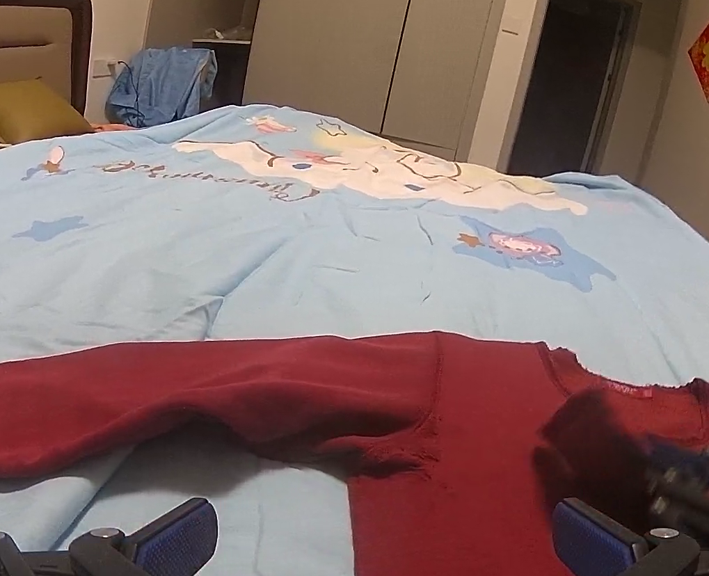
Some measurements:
The bed near column 170, row 260: how much farther than the sleeve near column 52, row 406? Give it in centimeters.
24.6

The bed near column 170, row 260 is how far from the sleeve near column 52, row 406? Give it in centimeters.
26.4

For this image, is the camera closer to pixel column 35, row 527 or not, when compared with the dark red sweater near column 449, row 455? Answer yes or no.
Yes

please estimate depth for pixel column 392, row 554
Give it in centimeters.
22.7

Tell me the distance from the viewpoint to pixel column 646, row 50. Give it in centimeters.
321.7

